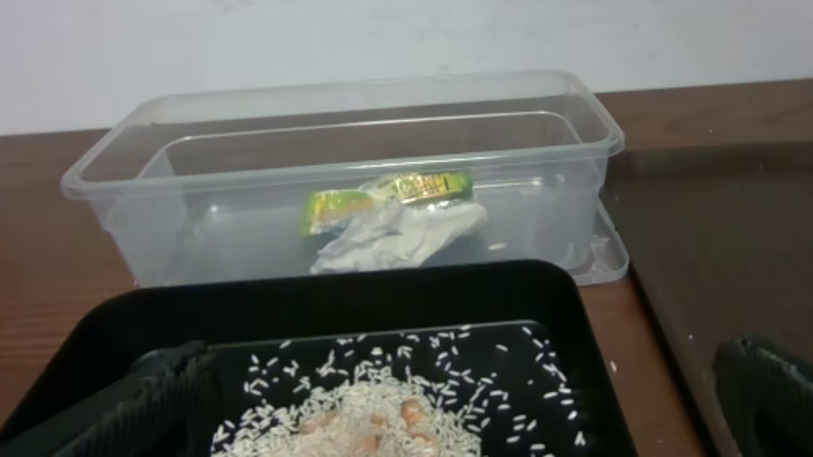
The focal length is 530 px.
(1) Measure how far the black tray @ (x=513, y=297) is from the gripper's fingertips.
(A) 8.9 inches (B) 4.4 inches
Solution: (A) 8.9 inches
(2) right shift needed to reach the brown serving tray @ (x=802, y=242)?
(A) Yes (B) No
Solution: (A) Yes
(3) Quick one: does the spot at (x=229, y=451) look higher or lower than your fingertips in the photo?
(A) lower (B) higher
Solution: (A) lower
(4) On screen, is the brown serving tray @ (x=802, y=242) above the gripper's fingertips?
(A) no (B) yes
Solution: (B) yes
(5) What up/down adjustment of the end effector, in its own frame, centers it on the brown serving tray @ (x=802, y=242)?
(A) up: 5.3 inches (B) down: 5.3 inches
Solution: (B) down: 5.3 inches
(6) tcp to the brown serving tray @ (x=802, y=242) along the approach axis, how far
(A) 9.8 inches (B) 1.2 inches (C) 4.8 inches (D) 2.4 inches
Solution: (A) 9.8 inches
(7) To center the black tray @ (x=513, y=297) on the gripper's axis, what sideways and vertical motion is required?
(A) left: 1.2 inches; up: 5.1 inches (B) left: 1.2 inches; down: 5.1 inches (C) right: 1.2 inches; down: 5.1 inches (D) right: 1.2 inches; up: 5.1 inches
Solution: (C) right: 1.2 inches; down: 5.1 inches
